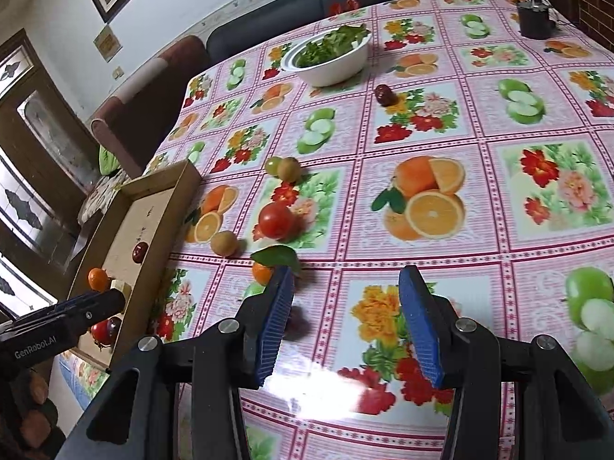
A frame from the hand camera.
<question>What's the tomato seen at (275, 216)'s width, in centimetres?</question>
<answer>around 3.2 cm</answer>
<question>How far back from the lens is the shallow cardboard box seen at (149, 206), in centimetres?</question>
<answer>around 38.0 cm</answer>
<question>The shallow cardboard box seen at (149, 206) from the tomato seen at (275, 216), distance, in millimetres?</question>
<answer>around 289 mm</answer>
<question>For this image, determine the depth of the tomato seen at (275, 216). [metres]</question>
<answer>around 0.238 m</answer>
